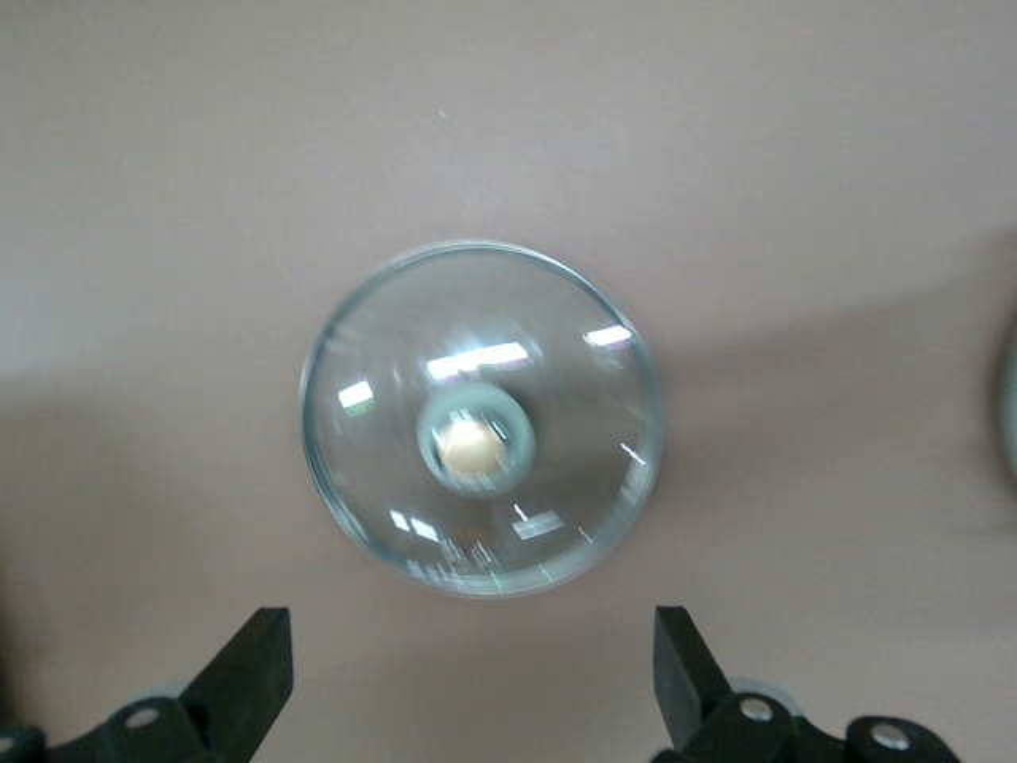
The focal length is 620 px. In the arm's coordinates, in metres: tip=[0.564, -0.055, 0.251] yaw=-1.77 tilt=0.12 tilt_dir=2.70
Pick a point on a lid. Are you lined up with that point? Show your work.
Lid: pixel (480, 417)
Spot straight below the gripper: (508, 409)
Offset right in the picture ≈ -0.017 m
Offset up in the picture ≈ -0.002 m
Picture right, in the arm's axes = (cos(yaw), sin(yaw)) = (cos(-1.77), sin(-1.77)) = (-0.198, -0.980)
Picture up, in the arm's axes = (-sin(yaw), cos(yaw)) = (0.980, -0.198)
Move = offset right · picture right + offset up · picture up = -0.017 · (-0.198, -0.980) + (-0.002) · (0.980, -0.198) = (0.001, 0.017) m
Goal = tip + move = (0.564, -0.055) + (0.001, 0.017) = (0.565, -0.038) m
Distance to move = √(0.001² + 0.017²) = 0.017 m
Lined up (within 0.02 m)? 0.017 < 0.02, so yes
